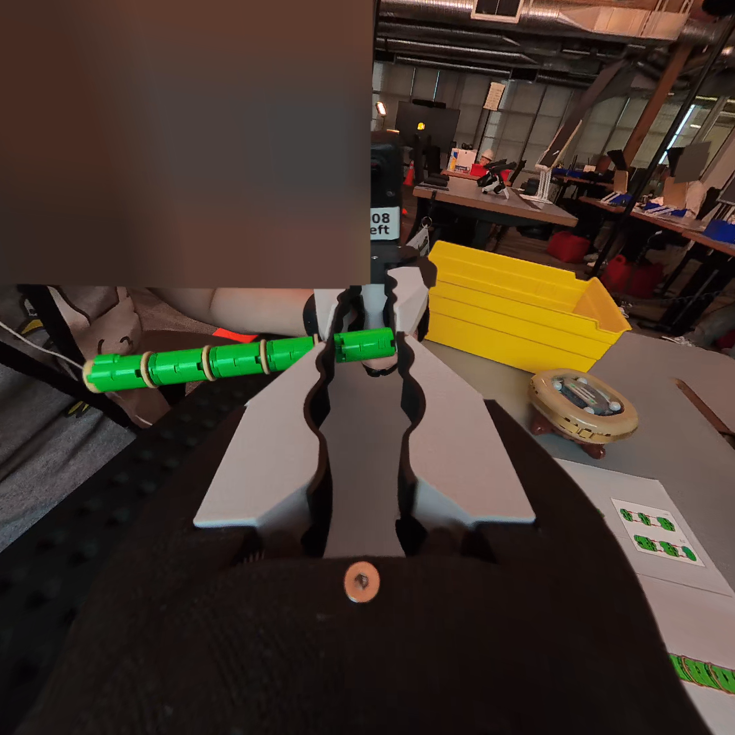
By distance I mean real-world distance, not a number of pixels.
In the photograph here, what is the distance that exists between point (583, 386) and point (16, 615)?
1.522ft

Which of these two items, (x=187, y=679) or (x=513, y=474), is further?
(x=513, y=474)

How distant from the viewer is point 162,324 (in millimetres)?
1563

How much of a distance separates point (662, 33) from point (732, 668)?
23.449 feet

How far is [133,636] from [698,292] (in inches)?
141.11

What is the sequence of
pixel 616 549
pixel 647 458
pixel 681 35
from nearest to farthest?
pixel 616 549 < pixel 647 458 < pixel 681 35

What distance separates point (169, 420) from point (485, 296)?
1.246 feet

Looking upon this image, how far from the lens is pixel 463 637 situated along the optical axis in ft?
0.145

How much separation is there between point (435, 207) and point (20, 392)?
1.814 meters

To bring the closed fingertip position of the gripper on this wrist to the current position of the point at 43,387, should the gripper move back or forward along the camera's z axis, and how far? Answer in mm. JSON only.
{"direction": "forward", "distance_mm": 66}

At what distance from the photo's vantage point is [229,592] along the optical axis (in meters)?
0.049

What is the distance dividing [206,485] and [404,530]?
0.671 ft

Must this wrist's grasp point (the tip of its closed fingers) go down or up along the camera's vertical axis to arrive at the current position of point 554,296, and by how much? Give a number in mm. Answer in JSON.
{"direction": "up", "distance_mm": 113}

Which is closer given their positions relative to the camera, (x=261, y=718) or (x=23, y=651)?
(x=261, y=718)

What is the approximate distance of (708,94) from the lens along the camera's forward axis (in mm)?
4961

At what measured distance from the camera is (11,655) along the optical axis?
14.6 centimetres

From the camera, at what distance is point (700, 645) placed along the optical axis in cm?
19.7

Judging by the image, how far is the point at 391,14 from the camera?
4.842 metres

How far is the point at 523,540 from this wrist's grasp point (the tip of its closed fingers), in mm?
109

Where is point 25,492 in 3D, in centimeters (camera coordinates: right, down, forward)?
(-23.6, 8.6, 21.3)

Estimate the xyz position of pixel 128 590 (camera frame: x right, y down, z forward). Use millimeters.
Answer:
(-41, 38, 53)

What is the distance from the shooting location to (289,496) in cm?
6.8

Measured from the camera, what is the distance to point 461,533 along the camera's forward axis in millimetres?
64

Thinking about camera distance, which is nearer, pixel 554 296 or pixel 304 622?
pixel 304 622

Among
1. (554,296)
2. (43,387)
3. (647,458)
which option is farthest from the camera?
(554,296)

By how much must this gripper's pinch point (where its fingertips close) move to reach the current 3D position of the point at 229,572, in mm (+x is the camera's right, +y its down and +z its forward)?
(-21, 47, -102)

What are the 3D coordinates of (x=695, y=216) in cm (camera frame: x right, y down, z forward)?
(295.6, -136.5, 278.0)
